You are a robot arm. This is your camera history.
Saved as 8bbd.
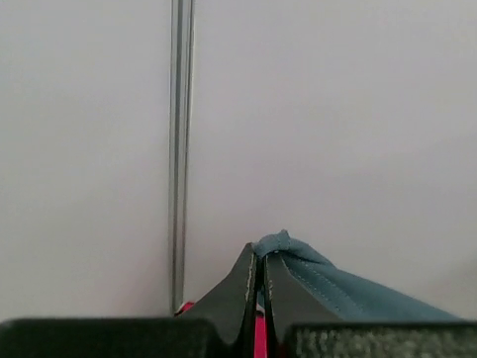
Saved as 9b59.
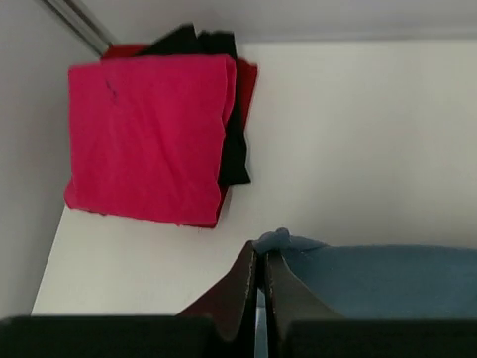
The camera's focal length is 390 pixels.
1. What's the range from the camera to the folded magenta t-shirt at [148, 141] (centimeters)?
Around 40.8 cm
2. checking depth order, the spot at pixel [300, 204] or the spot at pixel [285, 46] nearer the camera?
The spot at pixel [300, 204]
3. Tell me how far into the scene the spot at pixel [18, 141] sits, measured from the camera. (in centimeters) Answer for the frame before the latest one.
Around 43.6 cm
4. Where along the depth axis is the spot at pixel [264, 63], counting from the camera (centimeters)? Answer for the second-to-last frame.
Around 71.5 cm
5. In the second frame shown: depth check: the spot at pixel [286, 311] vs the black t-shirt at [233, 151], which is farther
The black t-shirt at [233, 151]
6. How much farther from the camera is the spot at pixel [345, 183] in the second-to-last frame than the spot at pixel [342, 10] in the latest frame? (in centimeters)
32.0 cm
